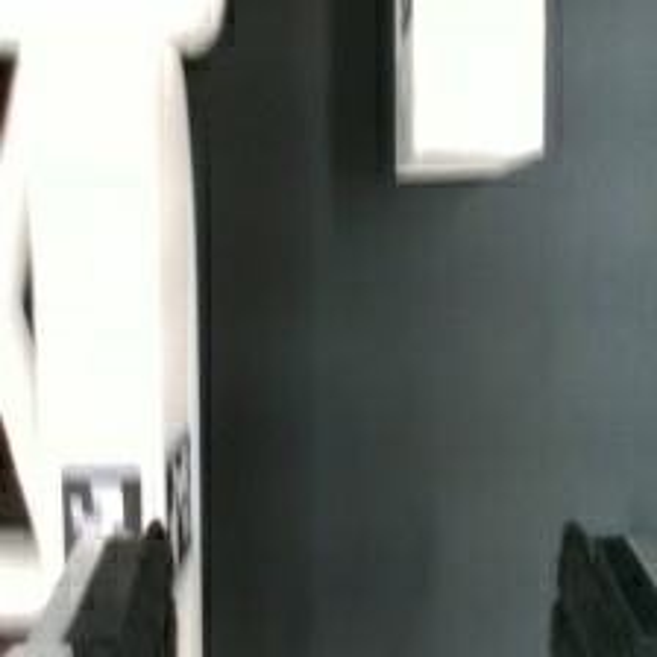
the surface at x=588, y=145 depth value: 0.139 m
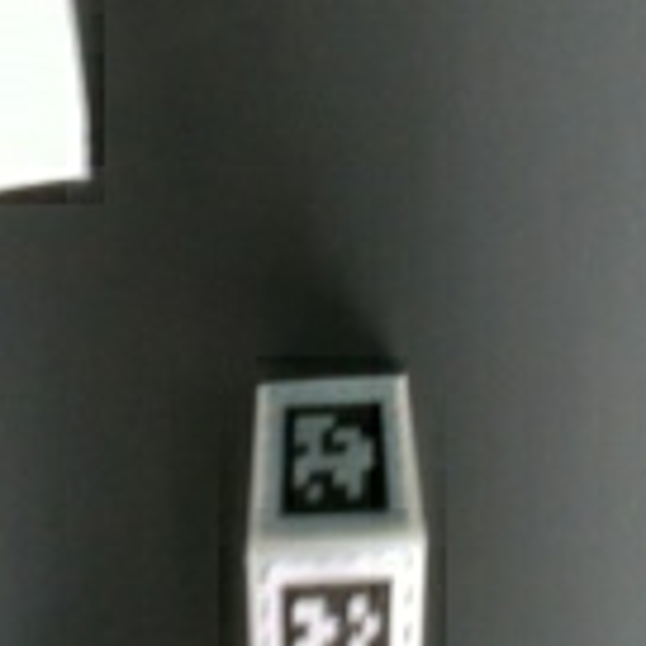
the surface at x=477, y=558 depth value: 0.168 m
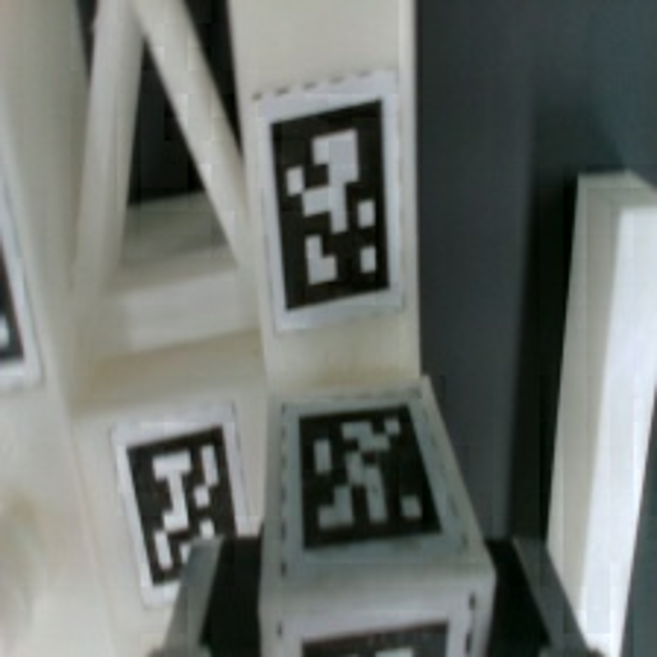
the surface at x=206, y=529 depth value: 0.142 m
